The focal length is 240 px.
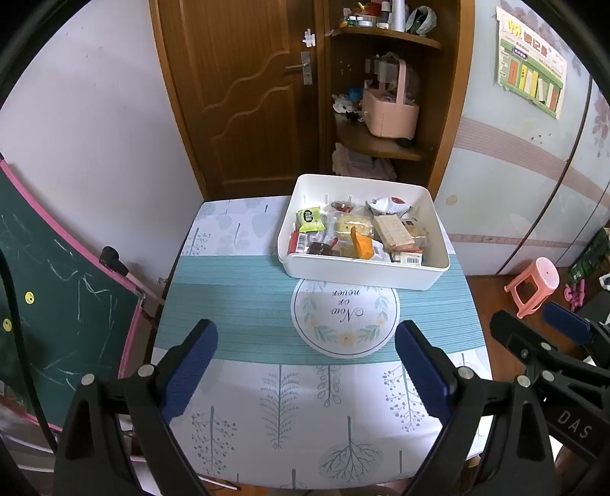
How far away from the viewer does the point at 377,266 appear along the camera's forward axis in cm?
37.0

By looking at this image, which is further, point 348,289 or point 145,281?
point 145,281

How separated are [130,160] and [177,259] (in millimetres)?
682

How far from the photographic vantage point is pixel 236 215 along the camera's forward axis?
1.907 feet

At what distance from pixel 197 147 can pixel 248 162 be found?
351 mm

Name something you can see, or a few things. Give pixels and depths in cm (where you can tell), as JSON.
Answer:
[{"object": "pink stool", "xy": [534, 286]}, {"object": "white bin", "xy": [358, 271], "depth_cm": 39.5}, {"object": "brown door", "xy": [244, 95], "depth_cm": 101.0}, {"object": "orange packet", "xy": [361, 246], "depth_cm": 35.5}, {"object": "small table", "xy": [236, 305], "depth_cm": 42.7}, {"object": "tan cracker pack", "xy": [393, 231], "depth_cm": 42.7}]

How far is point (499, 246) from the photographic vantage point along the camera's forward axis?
930 millimetres

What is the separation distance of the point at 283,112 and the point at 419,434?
1.39 m

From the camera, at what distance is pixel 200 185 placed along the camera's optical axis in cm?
147.6

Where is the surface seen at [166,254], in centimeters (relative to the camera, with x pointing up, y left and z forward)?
(2.5, 78.5, 118.3)

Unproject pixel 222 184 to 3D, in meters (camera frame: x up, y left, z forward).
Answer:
(0.513, 0.560, 1.493)

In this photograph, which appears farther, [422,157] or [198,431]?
[422,157]

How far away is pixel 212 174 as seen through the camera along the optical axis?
1424 mm

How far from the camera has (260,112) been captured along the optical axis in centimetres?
109.2

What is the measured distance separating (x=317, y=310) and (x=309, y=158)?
3.785 feet

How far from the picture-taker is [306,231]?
0.46m

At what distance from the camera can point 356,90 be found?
3.002 feet

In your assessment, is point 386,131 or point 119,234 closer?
point 386,131
